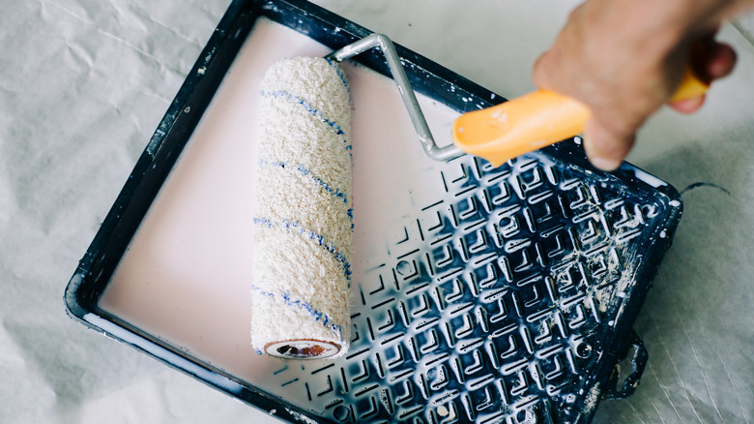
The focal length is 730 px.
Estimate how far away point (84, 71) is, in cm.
58.7
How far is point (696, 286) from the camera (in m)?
0.576
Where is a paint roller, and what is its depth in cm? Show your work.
Position in the image: (325, 188)
Endpoints: (255, 261), (688, 72)
Size in pixels = √((688 - 255)² + (261 - 72)²) = 472 px
Physical size ≈ 29.5 cm
Depth = focal length × physical size / size in pixels = 730 × 29.5 / 472 = 45.6 cm
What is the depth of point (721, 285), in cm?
57.6
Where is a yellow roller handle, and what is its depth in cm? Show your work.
Position in the image: (536, 123)
Endpoints: (454, 140), (708, 84)
Size in pixels = √((708 - 454)² + (140 - 84)²) = 260 px
Physical size ≈ 13.3 cm
Depth = focal length × physical size / size in pixels = 730 × 13.3 / 260 = 37.3 cm
